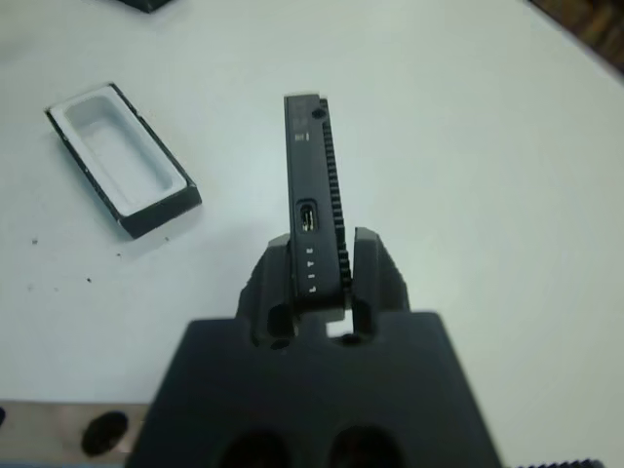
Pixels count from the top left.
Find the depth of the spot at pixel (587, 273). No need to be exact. Roughly 25 cm from the viewpoint.
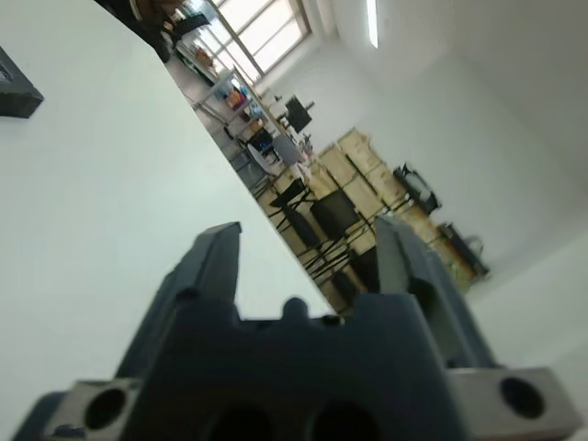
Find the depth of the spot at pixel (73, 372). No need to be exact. Roughly 15 cm from the viewpoint.
